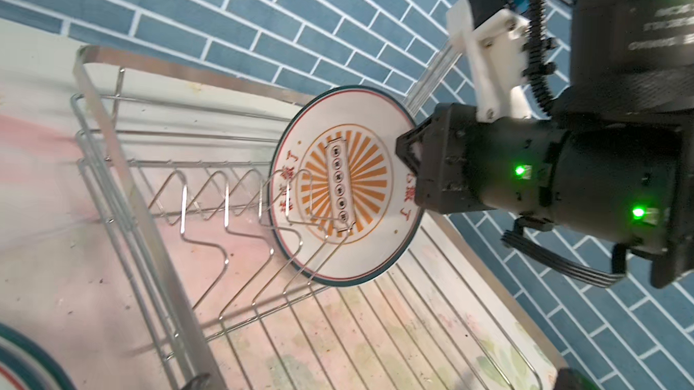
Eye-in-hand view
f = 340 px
[INFO] fingers to the dish rack seen at (388,370) forward along the gripper's axis: 0.18 meters
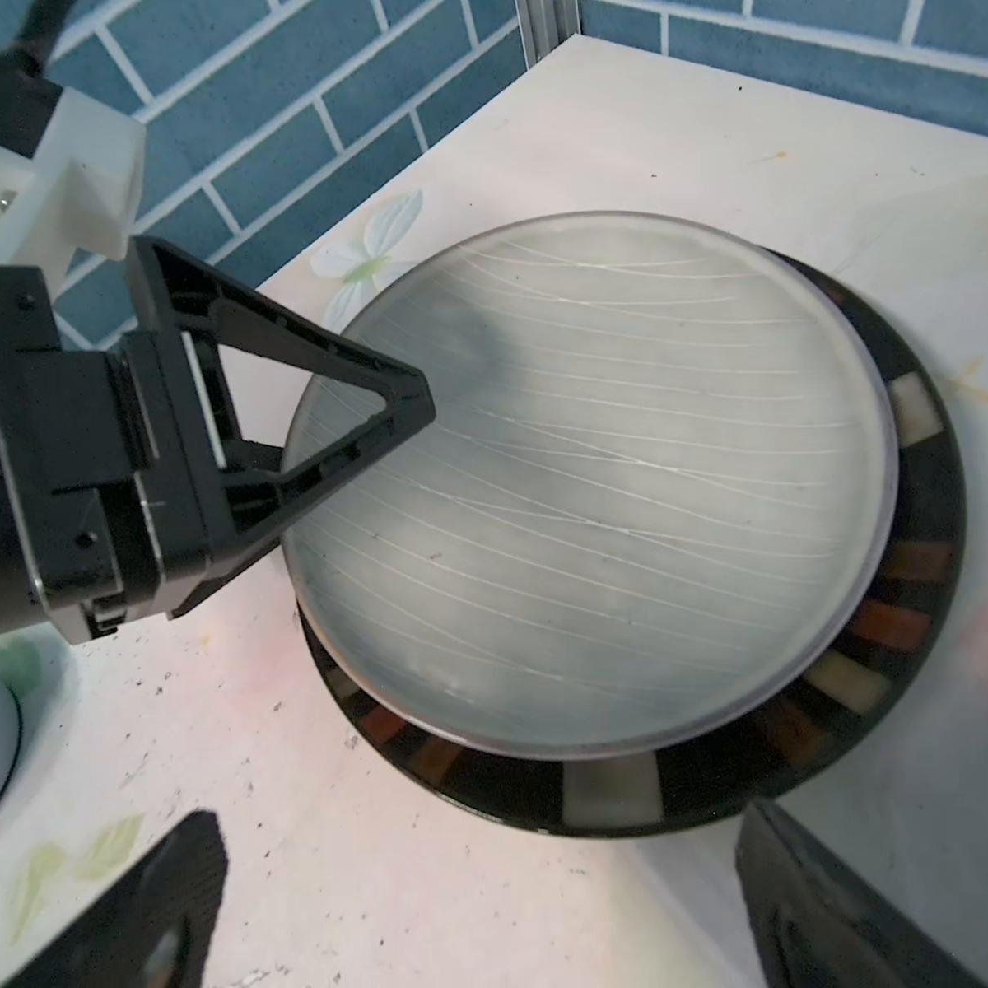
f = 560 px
[INFO] fingers to the grey plate seen at (598,561) forward along the gripper's axis: 0.10 meters
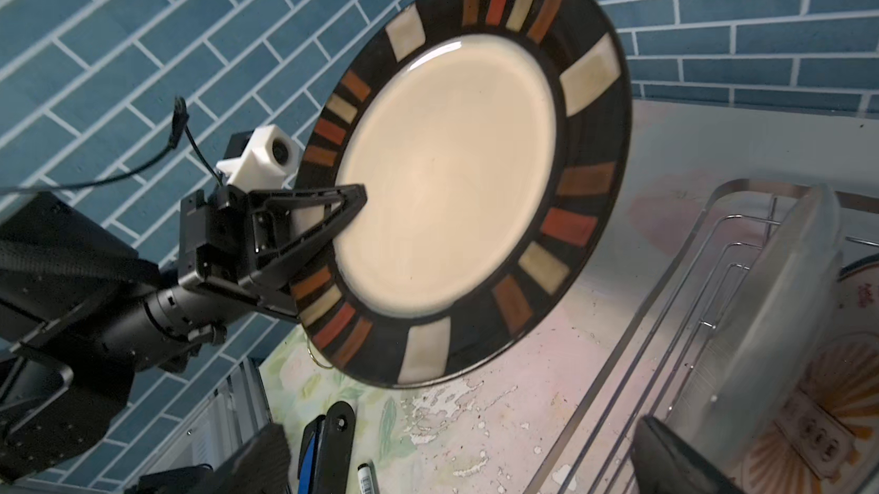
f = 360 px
[INFO] fingers to the dish rack seen at (637,385) forward along the gripper's axis: 0.17 meters
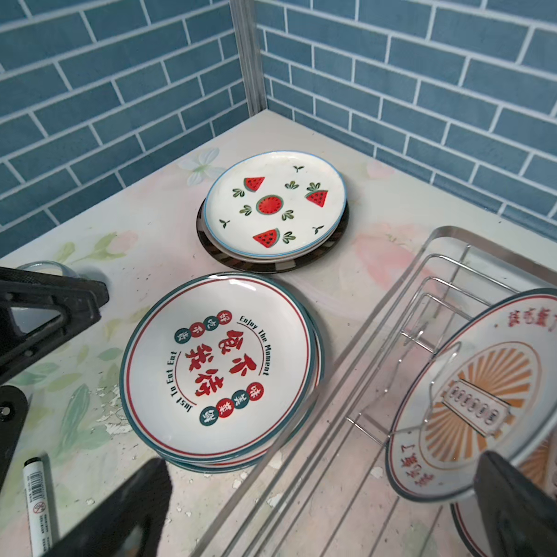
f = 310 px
[INFO] fingers to the white red-character plate seen at (519,352) forward along the gripper's axis: 0.13 meters
